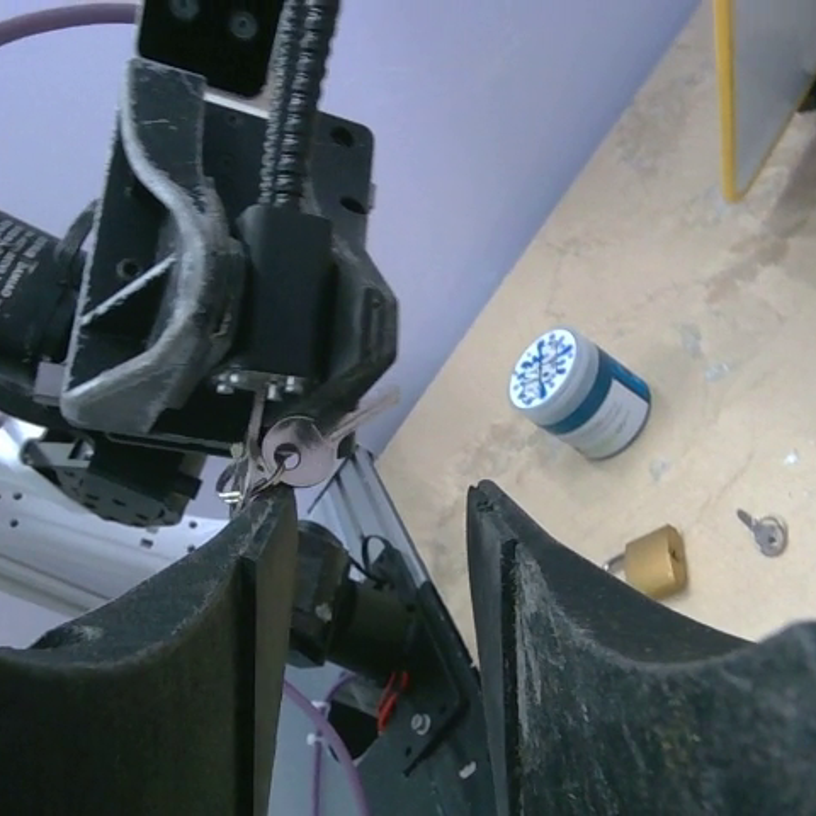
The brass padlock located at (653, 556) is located 11.9 in from the end effector's fingertips.
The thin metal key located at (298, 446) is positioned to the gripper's left.
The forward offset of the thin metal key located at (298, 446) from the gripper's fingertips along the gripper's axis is 0.9 in.
